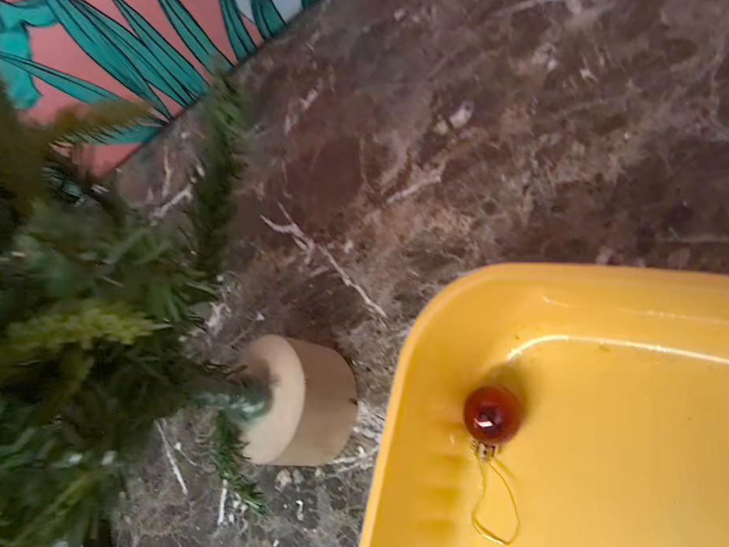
[INFO] gripper opening for the red ornament near x=491, y=412 (m): 0.03
